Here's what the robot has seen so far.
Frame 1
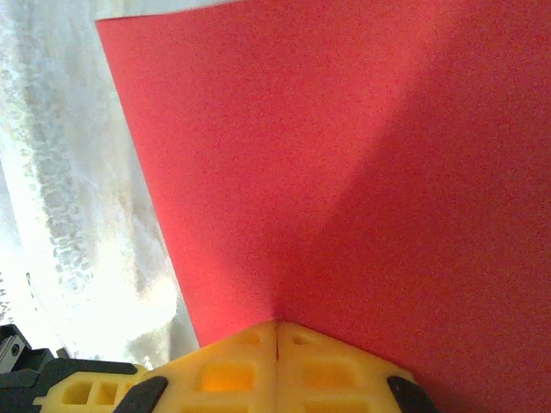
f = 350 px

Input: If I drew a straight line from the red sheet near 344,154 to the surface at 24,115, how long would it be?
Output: The vector from the red sheet near 344,154 to the surface at 24,115 has a length of 0.332m.
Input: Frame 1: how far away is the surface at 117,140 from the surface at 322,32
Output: Between the surface at 322,32 and the surface at 117,140, the distance is 0.118m.
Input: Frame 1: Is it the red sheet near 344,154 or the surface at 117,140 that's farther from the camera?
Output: Between the red sheet near 344,154 and the surface at 117,140, the more distant from the lens is the surface at 117,140.
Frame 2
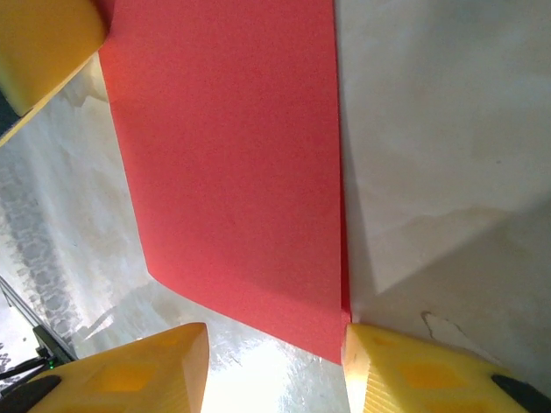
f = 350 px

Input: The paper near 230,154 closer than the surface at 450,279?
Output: no
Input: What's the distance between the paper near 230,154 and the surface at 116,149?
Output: The paper near 230,154 and the surface at 116,149 are 0.070m apart.
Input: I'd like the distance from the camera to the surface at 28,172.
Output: Relative to the camera, the surface at 28,172 sits at a depth of 0.240m.
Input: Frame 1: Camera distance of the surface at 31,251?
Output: From where the picture was taken, the surface at 31,251 is about 0.493m away.
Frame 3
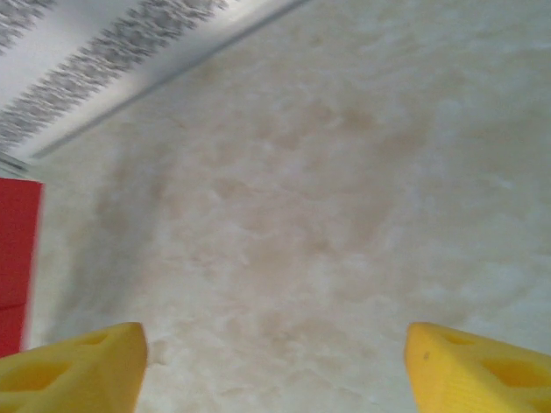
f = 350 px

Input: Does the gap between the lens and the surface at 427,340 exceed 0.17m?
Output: no
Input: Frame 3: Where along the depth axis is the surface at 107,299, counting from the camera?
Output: The distance from the camera to the surface at 107,299 is 0.443m.
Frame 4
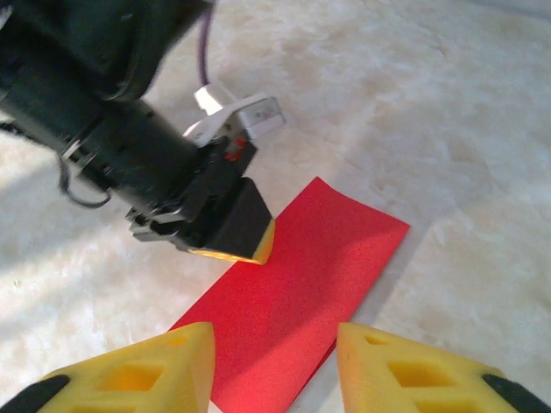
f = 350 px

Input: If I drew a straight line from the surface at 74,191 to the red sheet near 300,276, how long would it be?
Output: Between the surface at 74,191 and the red sheet near 300,276, the distance is 0.261m.
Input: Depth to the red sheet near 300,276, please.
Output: Judging by eye, the red sheet near 300,276 is 0.275m from the camera.
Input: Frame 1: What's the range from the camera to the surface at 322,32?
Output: The camera is separated from the surface at 322,32 by 0.061m.
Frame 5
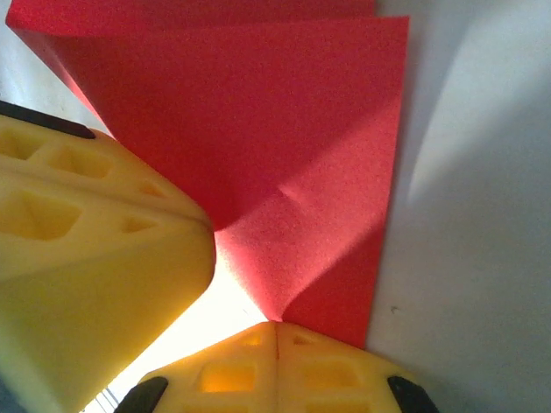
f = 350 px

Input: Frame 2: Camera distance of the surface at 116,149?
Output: From the lens, the surface at 116,149 is about 0.142m away.
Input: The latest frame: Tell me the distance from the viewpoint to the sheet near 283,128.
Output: The distance between the camera and the sheet near 283,128 comes out to 0.064m.
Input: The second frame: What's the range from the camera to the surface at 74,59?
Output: Relative to the camera, the surface at 74,59 sits at a depth of 0.105m.
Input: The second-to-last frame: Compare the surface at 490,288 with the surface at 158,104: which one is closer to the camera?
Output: Comparing how far the surface at 490,288 and the surface at 158,104 are from the camera, the nearer is the surface at 490,288.
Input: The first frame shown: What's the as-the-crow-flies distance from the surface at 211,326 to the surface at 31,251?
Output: Going straight from the surface at 211,326 to the surface at 31,251 covers 0.502m.
